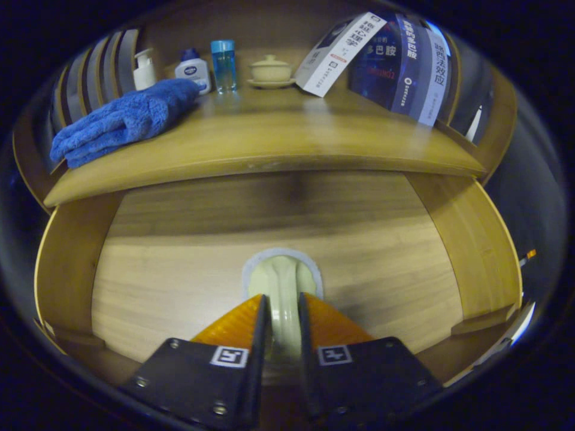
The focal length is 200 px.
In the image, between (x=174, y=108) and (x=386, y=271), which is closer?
(x=174, y=108)

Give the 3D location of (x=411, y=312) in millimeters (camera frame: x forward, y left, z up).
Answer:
(152, -132, -116)

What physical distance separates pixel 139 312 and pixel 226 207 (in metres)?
0.181

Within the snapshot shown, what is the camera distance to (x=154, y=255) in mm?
184

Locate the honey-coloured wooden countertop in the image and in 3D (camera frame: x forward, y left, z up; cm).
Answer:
(286, 137), at (14.0, 0.1, 6.9)

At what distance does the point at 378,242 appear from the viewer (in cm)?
20.9

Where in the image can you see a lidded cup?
(269, 71)

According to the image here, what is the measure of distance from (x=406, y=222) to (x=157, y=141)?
31.3cm

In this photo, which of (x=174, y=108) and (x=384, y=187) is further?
(x=384, y=187)

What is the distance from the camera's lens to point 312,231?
215mm

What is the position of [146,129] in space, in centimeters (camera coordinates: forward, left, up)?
(12.6, 12.6, 9.1)

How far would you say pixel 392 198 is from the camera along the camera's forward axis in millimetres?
258

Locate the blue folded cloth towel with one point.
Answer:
(124,120)

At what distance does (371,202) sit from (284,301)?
19.3 cm

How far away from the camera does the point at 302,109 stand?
0.192 meters

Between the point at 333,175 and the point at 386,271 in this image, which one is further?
the point at 333,175

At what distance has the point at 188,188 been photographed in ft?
0.850

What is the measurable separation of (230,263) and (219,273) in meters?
0.016

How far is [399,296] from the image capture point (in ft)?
0.544

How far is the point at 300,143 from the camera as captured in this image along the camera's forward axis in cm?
13.5
